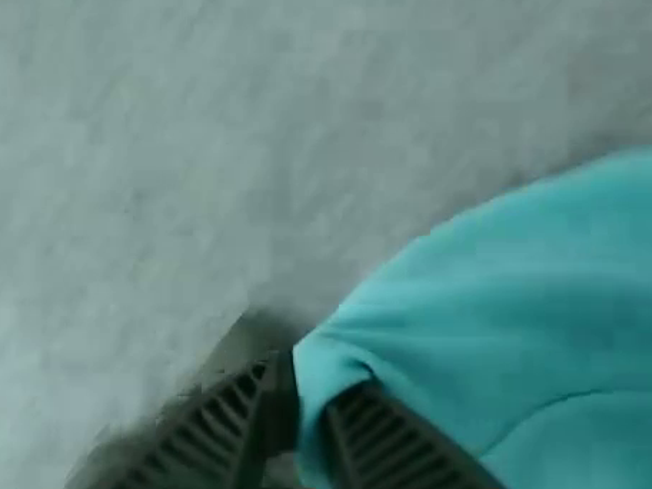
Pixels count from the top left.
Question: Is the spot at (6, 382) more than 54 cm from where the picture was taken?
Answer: no

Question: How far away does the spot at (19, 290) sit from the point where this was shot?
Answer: around 30.6 cm

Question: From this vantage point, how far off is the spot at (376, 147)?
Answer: around 27.8 cm

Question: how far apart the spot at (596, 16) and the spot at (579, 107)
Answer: around 4.5 cm

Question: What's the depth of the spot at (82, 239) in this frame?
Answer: around 30.5 cm

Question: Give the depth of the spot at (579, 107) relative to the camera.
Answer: around 25.9 cm

